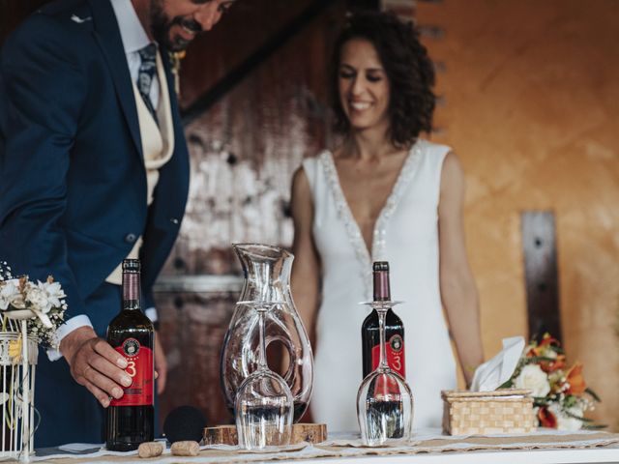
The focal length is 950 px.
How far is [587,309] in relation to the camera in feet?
12.0

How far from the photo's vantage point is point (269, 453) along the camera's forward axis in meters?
1.36

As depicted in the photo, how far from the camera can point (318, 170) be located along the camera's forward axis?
2783 millimetres

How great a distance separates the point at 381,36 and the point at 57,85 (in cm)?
107

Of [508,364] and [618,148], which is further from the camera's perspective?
[618,148]

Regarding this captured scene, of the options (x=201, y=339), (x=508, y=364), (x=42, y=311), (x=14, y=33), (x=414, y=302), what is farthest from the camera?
(x=201, y=339)

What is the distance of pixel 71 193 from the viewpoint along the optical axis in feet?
6.98

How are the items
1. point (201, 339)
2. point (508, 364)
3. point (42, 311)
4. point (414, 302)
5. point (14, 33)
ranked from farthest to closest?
1. point (201, 339)
2. point (414, 302)
3. point (14, 33)
4. point (508, 364)
5. point (42, 311)

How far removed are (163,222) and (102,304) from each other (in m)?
0.33

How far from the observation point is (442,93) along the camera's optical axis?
3.63 metres

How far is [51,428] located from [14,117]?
68 centimetres

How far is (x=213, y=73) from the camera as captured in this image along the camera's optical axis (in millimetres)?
3676

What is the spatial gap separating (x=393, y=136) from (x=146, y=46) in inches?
31.1

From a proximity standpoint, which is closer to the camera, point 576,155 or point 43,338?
point 43,338

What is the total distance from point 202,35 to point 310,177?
115cm

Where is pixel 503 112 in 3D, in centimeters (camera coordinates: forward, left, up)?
(370, -76, 47)

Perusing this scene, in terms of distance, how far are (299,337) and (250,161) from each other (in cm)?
216

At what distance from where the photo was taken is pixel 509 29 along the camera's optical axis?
373cm

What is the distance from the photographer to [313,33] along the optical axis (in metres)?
3.75

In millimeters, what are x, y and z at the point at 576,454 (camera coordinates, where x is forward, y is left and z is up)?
(1376, -389, -324)

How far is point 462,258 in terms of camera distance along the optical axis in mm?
2576

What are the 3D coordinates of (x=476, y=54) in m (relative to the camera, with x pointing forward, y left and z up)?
(3.69, -0.65, 0.69)

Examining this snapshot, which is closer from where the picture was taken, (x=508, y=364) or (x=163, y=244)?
(x=508, y=364)
